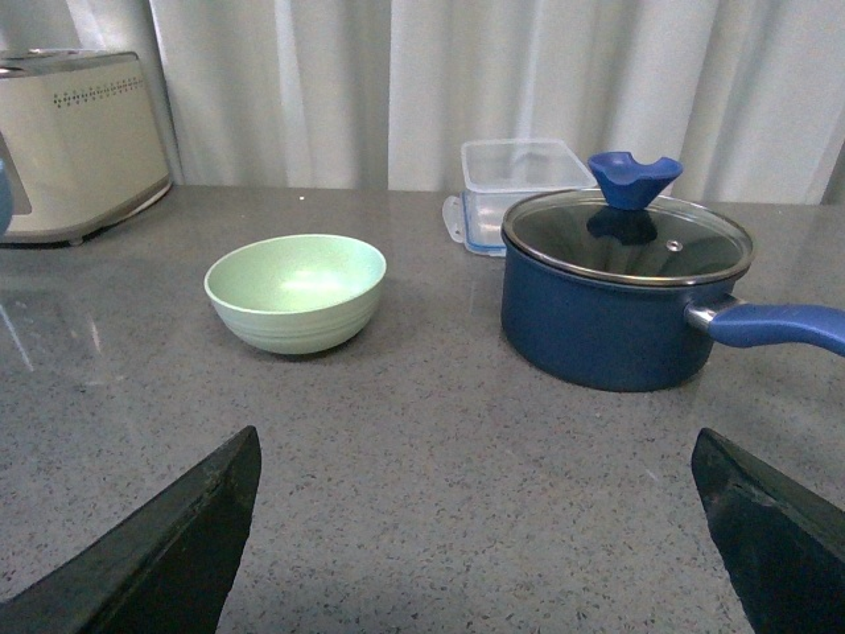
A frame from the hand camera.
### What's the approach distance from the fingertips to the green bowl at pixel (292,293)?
12.6 inches.

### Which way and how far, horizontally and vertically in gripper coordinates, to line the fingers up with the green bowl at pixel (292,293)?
Left: 4.7 inches, then down: 5.2 inches.

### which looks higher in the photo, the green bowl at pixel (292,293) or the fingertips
The green bowl at pixel (292,293).

